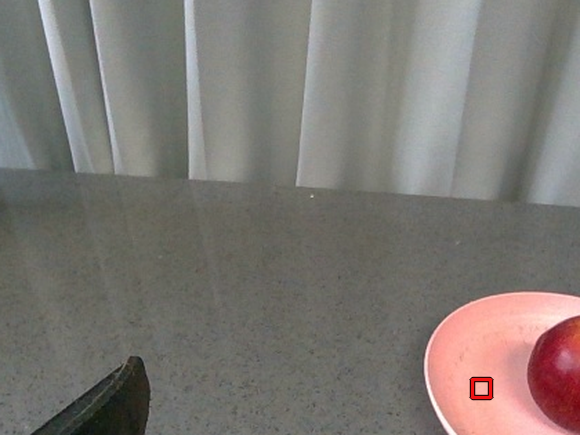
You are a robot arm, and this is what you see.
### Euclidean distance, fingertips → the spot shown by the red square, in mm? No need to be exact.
347 mm

